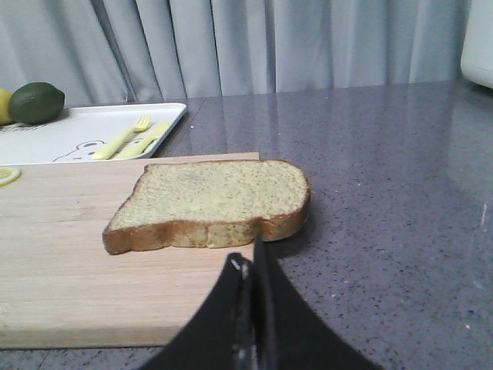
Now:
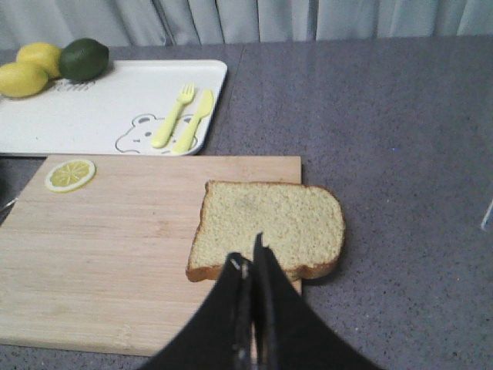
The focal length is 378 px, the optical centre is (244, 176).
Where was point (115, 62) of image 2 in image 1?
[72, 109]
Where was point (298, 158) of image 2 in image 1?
[256, 153]
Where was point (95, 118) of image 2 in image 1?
[36, 146]
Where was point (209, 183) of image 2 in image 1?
[149, 165]
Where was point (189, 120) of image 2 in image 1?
[139, 141]
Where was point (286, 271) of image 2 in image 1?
[236, 224]
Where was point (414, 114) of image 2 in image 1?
[377, 127]
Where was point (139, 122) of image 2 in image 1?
[85, 146]
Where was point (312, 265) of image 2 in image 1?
[268, 216]
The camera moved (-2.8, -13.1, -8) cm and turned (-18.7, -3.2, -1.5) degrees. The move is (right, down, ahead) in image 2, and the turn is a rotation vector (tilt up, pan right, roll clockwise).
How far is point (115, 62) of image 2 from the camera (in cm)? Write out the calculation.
In image 1: (72, 109)
Lens distortion: small
Corrected for the turn = (72, 109) rotated by (18.7, 3.2, 1.5) degrees = (81, -33)
Disparity in y = -33 − 62 = -95 px
Pixels from centre = -33 − 176 = -209 px
Depth = (focal length × move down − pixels from centre × move ahead) ÷ disparity = (378 × (-13.1) − (-209) × (-8)) ÷ (-95) = (-4951.8 − 1672) ÷ (-95) = -6623.8 ÷ (-95) = 69.7 cm
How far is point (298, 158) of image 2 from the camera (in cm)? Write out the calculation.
In image 1: (256, 153)
Lens distortion: small
Corrected for the turn = (256, 153) rotated by (18.7, 3.2, 1.5) degrees = (282, 22)
Disparity in y = 22 − 158 = -136 px
Pixels from centre = 22 − 176 = -154 px
Depth = (focal length × move down − pixels from centre × move ahead) ÷ disparity = (378 × (-13.1) − (-154) × (-8)) ÷ (-136) = (-4951.8 − 1232) ÷ (-136) = -6183.8 ÷ (-136) = 45.5 cm
